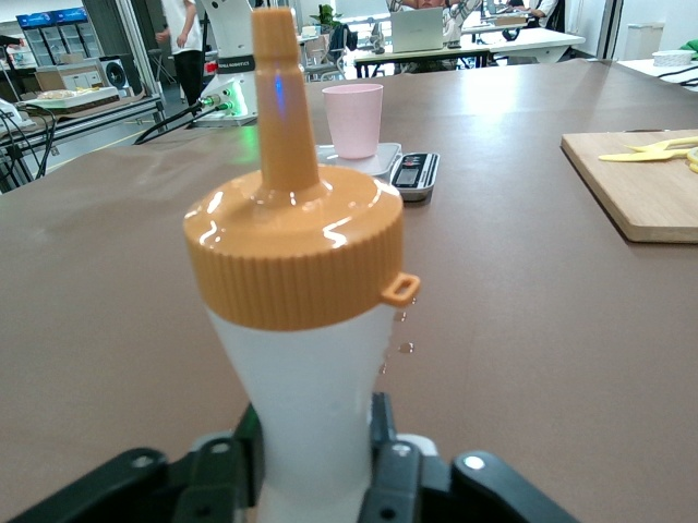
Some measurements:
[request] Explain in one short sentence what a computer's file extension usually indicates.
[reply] A file extension usually indicates the file's format or type.
[request] If I'm looking through this camera, how far away is the bottle at (296, 274)?
[reply] 8.4 centimeters
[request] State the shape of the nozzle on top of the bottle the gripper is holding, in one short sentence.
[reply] The nozzle is a tall, narrow cone that tapers towards its tip.
[request] Estimate how far from the lens the point at (232, 436) is.
[reply] 12.7 centimeters
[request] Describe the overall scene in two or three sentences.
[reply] A gripper holds a translucent squeeze bottle with an orange cap above a brown table. A pink cup on a scale, a wooden board with yellow utensils and part of a white robot arm are also around the table. Behind it is a bright room with people, desks and a laptop.
[request] How far away does the point at (147, 133) sit from the point where this was shot?
[reply] 100.6 centimeters
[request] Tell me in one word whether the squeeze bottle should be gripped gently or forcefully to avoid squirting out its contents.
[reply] Gently
